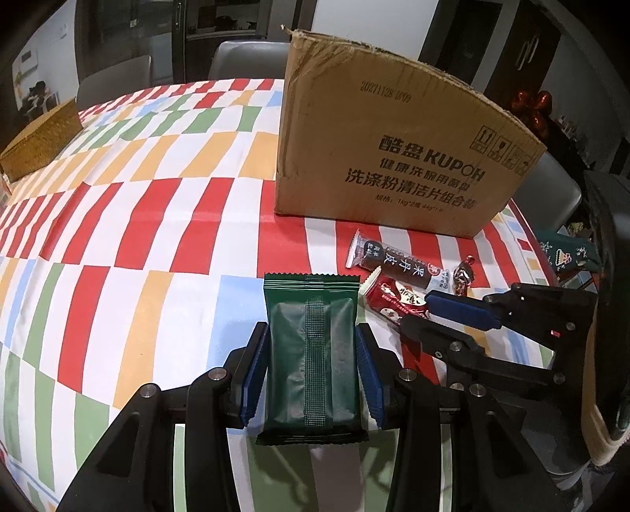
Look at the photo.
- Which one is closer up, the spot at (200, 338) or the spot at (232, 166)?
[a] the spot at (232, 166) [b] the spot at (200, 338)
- b
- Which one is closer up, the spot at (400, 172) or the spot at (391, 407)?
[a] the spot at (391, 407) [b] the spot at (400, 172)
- a
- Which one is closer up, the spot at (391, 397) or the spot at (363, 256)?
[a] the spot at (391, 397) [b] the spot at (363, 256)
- a
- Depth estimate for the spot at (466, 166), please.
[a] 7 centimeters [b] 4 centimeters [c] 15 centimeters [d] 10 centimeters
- c
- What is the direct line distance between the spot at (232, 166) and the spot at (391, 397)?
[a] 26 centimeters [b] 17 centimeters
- a
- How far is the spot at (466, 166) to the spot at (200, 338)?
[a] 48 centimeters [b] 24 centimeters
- b
